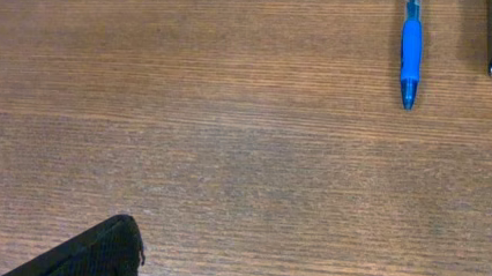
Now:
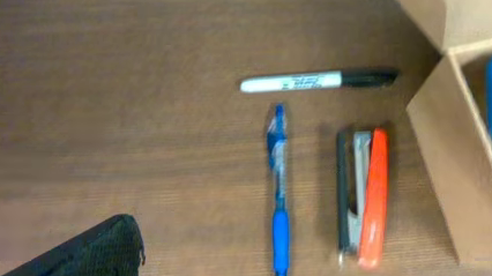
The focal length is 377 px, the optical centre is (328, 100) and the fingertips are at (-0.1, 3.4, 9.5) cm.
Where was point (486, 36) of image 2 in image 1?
out of view
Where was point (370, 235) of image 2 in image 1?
out of view
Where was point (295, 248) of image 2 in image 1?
[428, 67]
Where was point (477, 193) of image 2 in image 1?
out of view
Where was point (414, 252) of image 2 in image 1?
out of view
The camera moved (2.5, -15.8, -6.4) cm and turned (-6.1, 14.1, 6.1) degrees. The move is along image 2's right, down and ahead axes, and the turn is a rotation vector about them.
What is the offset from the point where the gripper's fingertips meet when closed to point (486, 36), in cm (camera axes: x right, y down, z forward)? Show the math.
Same point in image 1: out of view, so can't triangulate
Estimated depth ~ 25.3 cm
Right of the camera = (x - centre x) * depth / focal length = (486 - 328) * 25.3 / 377 = 10.6 cm
Down from the camera = (y - centre y) * depth / focal length = (36 - 100) * 25.3 / 377 = -4.3 cm
From the fingertips = (right, down, depth) - fingertips = (10.6, -4.3, 25.3) - (-0.1, 3.4, 9.5) = (10.7, -7.7, 15.8) cm
Would closing now pinch that exact spot? no
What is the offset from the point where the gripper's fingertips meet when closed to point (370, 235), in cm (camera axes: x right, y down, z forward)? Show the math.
Same point in image 1: out of view, so can't triangulate
Estimated depth ~ 27.2 cm
Right of the camera = (x - centre x) * depth / focal length = (370 - 328) * 27.2 / 377 = 3.0 cm
Down from the camera = (y - centre y) * depth / focal length = (235 - 100) * 27.2 / 377 = 9.7 cm
From the fingertips = (right, down, depth) - fingertips = (3.0, 9.7, 27.2) - (-0.1, 3.4, 9.5) = (3.1, 6.3, 17.7) cm
Would closing now pinch that exact spot? no
